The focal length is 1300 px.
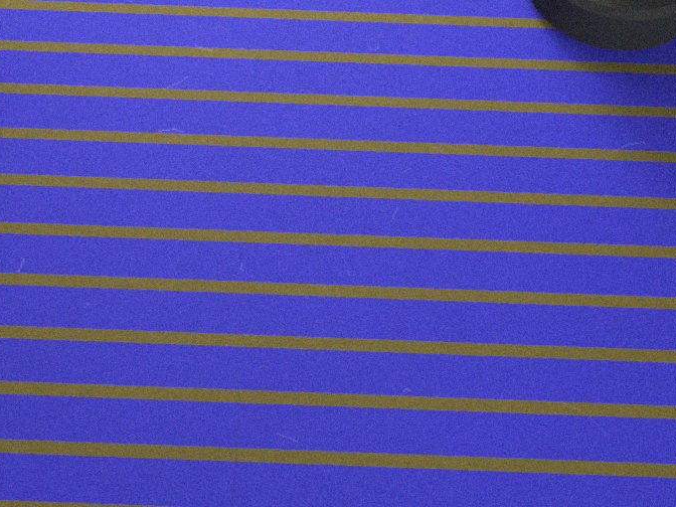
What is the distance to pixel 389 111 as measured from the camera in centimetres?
73.7

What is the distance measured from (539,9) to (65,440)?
1.216 feet

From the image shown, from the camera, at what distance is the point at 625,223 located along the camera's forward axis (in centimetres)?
70.3

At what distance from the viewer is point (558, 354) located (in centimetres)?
66.3

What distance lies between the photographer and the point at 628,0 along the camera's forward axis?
0.737 meters

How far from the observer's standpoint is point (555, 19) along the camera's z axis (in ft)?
2.494

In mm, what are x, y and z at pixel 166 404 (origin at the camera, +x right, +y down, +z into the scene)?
(-85, 75, 644)

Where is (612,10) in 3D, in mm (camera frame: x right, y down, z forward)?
(155, -137, 734)

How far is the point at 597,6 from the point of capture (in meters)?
0.735

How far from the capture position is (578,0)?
29.07 inches

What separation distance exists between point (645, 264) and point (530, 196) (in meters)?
0.071

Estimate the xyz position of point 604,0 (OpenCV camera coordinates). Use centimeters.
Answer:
(15.1, -14.3, 73.6)

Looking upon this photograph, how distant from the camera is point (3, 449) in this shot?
631 millimetres

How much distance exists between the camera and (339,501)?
2.039 ft
